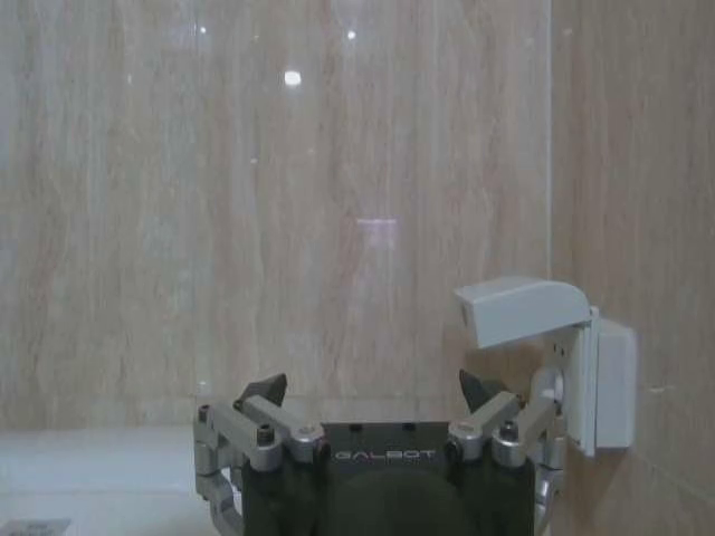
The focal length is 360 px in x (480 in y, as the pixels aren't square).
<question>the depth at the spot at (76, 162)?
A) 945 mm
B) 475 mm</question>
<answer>B</answer>
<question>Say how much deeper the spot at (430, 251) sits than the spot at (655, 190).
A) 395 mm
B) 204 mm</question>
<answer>B</answer>
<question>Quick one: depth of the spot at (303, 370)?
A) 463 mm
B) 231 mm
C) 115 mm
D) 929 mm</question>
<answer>A</answer>
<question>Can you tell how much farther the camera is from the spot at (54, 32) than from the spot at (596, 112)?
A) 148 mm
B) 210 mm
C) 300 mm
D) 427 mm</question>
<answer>A</answer>
